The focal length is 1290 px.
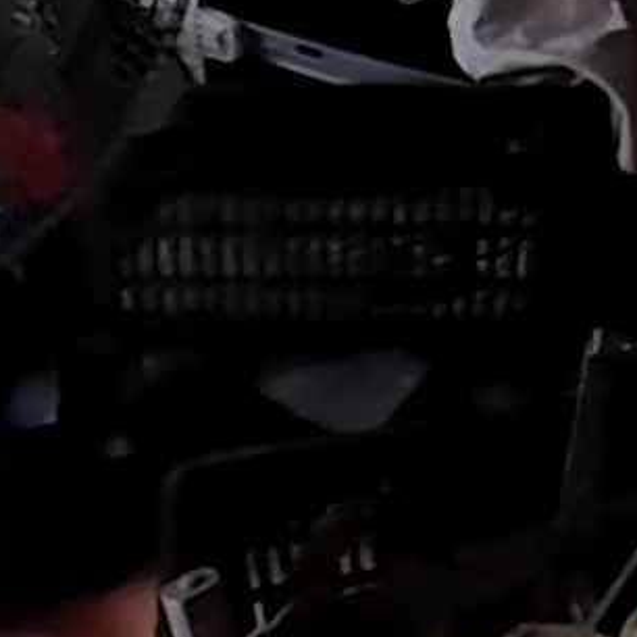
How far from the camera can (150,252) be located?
1217mm

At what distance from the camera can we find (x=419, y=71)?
121.2cm

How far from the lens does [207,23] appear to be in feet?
4.179

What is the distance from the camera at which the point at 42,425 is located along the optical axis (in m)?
1.288

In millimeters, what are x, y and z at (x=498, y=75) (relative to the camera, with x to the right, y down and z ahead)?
(161, -217, 1136)

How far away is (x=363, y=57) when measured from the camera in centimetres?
123.9

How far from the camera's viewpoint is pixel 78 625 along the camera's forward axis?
1.298 meters

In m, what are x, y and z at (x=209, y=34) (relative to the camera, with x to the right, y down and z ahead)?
(-0.110, -0.286, 1.283)

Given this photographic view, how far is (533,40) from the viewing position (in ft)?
3.701

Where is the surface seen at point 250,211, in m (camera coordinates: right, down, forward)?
(-0.063, -0.100, 1.196)

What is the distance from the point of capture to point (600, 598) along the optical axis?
45.14 inches

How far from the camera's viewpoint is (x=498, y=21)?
116.8 centimetres
